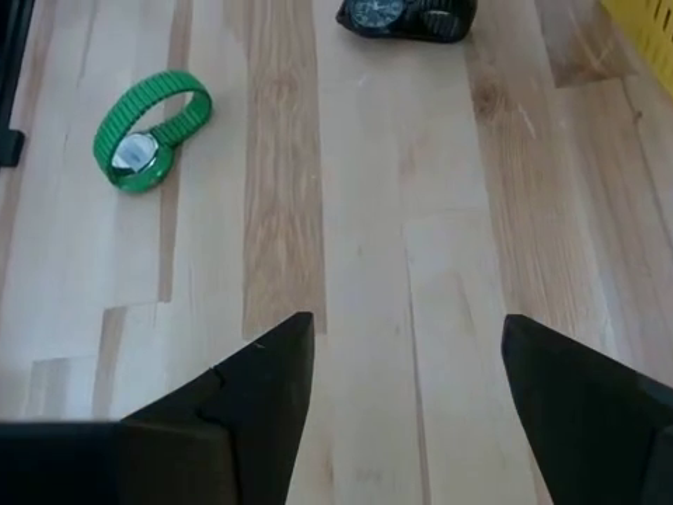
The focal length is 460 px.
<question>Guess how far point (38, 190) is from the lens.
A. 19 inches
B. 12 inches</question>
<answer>B</answer>
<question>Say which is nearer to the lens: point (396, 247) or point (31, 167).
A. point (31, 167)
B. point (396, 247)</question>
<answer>B</answer>
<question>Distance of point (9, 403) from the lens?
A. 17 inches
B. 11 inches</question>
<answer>B</answer>
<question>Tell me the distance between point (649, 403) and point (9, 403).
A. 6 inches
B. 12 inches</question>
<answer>B</answer>
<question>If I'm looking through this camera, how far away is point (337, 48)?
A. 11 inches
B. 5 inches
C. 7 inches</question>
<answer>A</answer>
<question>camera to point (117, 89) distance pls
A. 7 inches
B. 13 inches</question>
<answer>B</answer>
